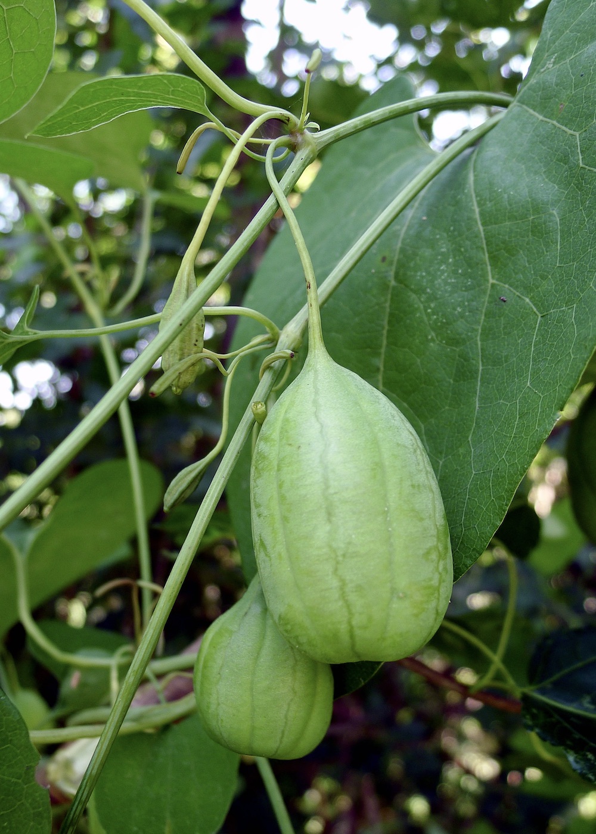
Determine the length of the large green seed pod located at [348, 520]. About 0.049 m
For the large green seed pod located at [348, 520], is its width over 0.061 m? No
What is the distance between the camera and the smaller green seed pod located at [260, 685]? About 0.165 m
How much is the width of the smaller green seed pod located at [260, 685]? About 0.020 m
